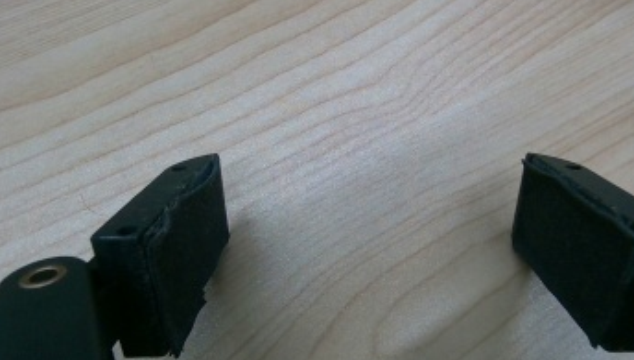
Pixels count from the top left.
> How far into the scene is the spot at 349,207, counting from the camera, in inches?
4.1
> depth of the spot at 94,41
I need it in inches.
5.3
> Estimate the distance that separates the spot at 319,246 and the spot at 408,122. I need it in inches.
1.8
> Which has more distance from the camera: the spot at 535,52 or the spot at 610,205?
spot at 535,52
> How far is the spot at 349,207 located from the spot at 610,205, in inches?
2.3
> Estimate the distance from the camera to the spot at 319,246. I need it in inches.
4.0
